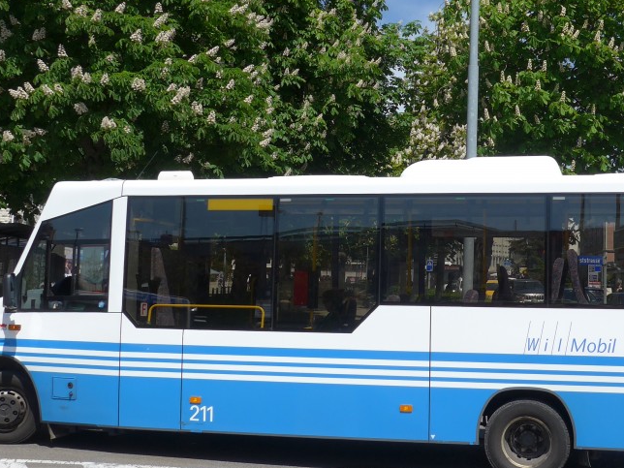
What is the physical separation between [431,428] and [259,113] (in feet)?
35.1

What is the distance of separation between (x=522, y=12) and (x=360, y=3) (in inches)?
173

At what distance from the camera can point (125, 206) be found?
34.5 ft

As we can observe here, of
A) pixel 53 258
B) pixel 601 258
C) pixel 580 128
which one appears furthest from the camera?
pixel 580 128

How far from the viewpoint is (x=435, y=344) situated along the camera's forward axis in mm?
9306

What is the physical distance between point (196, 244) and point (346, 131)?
13631 millimetres

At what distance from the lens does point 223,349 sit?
9978 mm

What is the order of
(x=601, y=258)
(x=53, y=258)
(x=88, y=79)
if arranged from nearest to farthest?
1. (x=601, y=258)
2. (x=53, y=258)
3. (x=88, y=79)

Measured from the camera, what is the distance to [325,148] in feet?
74.3

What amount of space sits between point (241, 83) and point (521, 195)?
9.68 meters

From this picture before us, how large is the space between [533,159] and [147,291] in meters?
4.02

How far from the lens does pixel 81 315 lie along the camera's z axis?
1058 centimetres

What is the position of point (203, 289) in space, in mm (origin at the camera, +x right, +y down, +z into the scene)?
(-1054, 540, 10160)

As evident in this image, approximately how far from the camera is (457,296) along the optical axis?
30.5 ft

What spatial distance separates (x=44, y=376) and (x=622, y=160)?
625 inches

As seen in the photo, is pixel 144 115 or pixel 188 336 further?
pixel 144 115

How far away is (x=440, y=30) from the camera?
26839 millimetres

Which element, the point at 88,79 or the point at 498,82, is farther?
the point at 498,82

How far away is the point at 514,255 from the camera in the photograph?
30.1ft

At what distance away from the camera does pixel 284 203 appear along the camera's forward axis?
9.98 m

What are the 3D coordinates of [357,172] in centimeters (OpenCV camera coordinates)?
(116, -157, 2623)

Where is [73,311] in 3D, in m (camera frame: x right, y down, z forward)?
(-2.41, 0.78, 10.63)

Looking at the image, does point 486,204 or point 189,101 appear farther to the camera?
point 189,101
